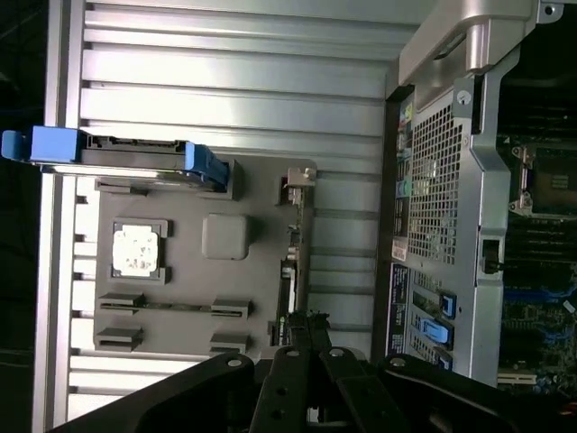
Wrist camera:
required jaw opening for the square silver processor chip	0.044 metres
measured depth of the square silver processor chip	0.346 metres
